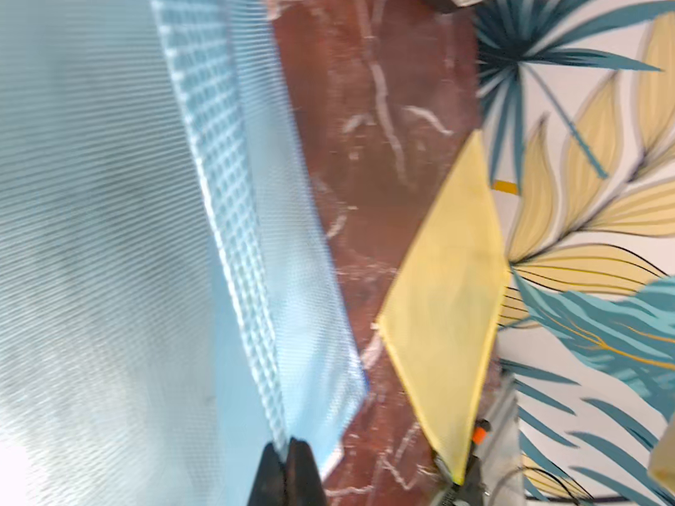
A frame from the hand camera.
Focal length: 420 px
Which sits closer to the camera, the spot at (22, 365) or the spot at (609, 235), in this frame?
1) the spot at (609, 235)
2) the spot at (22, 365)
2) the spot at (22, 365)

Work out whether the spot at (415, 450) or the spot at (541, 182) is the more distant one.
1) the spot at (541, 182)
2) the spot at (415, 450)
1) the spot at (541, 182)

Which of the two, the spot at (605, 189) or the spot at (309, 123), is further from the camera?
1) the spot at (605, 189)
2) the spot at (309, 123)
1) the spot at (605, 189)

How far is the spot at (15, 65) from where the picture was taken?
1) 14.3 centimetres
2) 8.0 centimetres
1) 14.3 centimetres

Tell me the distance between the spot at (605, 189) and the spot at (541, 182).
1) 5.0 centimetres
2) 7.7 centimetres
2) 7.7 centimetres

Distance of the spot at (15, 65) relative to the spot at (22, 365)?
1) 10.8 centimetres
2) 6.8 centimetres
1) 10.8 centimetres

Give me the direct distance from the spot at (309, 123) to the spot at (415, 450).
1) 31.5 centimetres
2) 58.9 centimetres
1) 31.5 centimetres

